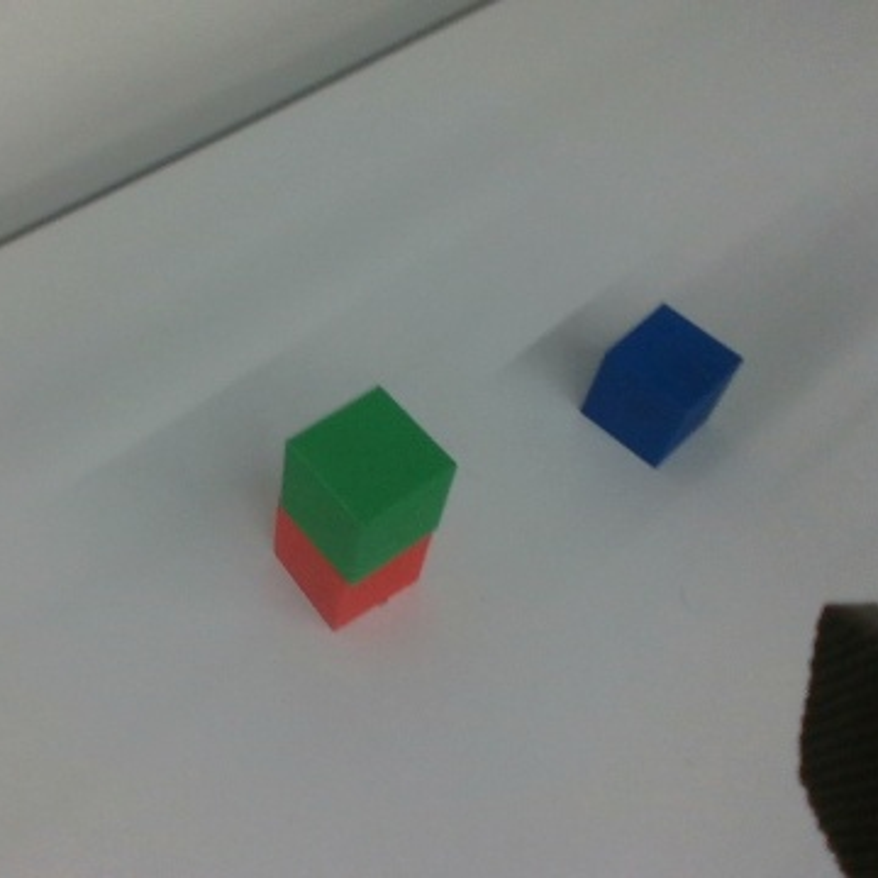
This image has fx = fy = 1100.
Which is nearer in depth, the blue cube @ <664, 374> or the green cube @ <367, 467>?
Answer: The green cube
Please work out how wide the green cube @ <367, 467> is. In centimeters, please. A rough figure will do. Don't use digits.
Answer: Six centimetres
